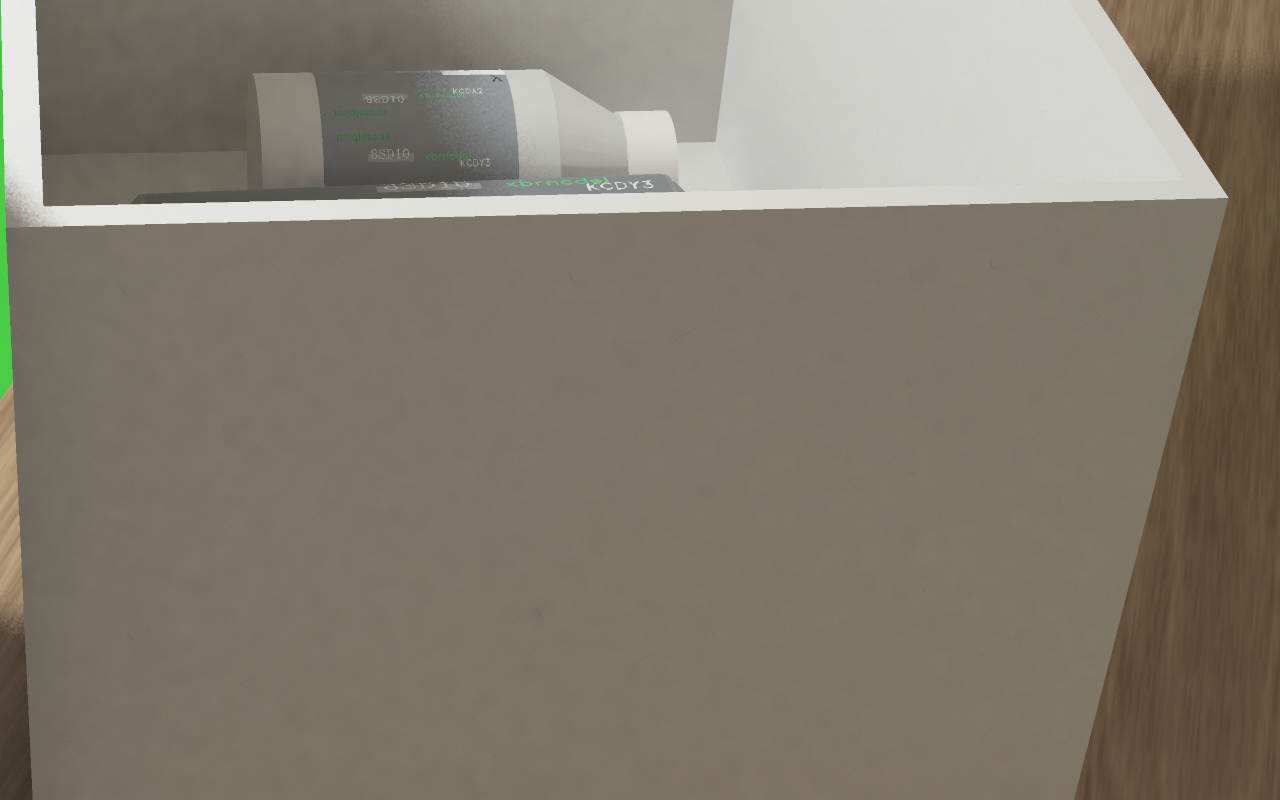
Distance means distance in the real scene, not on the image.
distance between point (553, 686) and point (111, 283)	12 cm
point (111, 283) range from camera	43 cm
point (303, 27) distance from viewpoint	75 cm
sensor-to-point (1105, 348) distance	48 cm
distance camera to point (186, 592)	47 cm
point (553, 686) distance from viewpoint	50 cm
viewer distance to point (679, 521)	49 cm
